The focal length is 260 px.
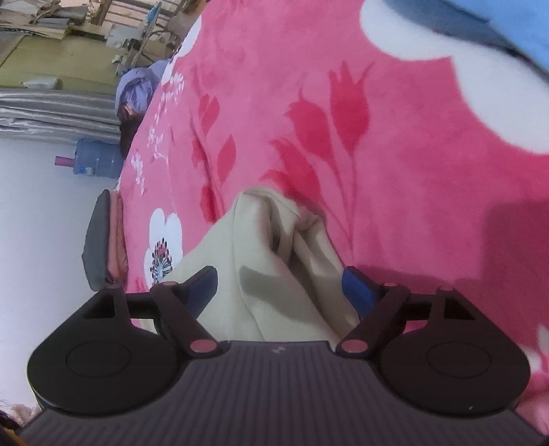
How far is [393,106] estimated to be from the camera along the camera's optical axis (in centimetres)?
15.4

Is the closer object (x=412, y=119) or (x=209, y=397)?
(x=209, y=397)

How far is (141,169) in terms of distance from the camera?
1.935 ft

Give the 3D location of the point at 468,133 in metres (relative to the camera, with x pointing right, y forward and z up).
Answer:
(0.114, 0.116, 0.055)

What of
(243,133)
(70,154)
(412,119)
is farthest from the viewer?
(70,154)

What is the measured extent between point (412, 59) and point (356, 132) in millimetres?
76

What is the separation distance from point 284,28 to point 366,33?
12.5 cm

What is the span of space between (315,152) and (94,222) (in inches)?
33.30

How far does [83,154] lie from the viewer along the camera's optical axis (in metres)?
1.565

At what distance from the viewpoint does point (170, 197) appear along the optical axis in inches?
16.60

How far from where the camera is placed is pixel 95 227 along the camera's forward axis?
703mm

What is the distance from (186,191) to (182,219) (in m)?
0.042

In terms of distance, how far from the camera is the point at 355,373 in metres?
0.050

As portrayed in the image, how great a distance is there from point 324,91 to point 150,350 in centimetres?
22.1

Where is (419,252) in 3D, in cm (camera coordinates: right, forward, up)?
(8.5, 13.8, -1.7)

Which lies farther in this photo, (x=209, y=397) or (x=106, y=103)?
(x=106, y=103)

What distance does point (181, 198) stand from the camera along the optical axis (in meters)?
0.384

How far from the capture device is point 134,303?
0.257ft

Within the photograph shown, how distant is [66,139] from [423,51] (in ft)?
7.950

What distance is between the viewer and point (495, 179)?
0.104m

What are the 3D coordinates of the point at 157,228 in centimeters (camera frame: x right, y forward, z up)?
(-23.5, 45.7, -0.7)

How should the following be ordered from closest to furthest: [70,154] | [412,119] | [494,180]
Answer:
[494,180] → [412,119] → [70,154]

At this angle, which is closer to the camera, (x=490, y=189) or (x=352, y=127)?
(x=490, y=189)
